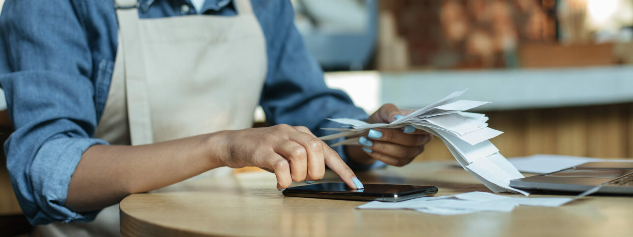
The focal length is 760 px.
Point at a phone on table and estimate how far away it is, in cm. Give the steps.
Position in the image: (361, 193)
Edge pixels: (283, 191), (436, 193)
Size in the image = √((436 - 283)² + (193 - 191)²) = 153 px
Physical size ≈ 14.0 cm
Depth = focal length × physical size / size in the image = 760 × 14.0 / 153 = 69.5 cm
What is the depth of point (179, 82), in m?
0.99
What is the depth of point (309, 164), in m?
0.71
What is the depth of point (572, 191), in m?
0.67
